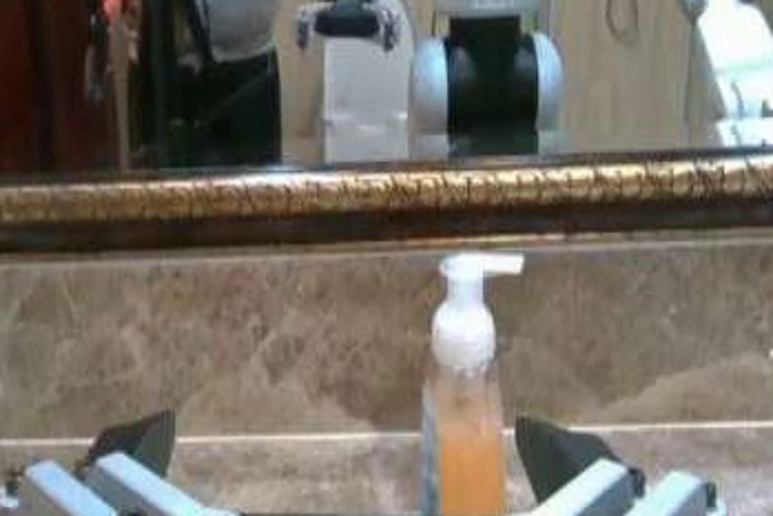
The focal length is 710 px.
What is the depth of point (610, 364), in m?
0.480
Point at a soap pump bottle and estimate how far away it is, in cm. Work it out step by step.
Position in the image: (466, 475)
Opposite edges: (426, 381), (497, 387)
Apparent size = √((497 − 426)² + (387 − 381)²) = 71 px
Actual size ≈ 3.9 cm
Distance = focal length × actual size ÷ apparent size = 710 × 3.9 ÷ 71 = 39.0 cm
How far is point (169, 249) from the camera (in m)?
0.484
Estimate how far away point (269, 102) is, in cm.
132.3
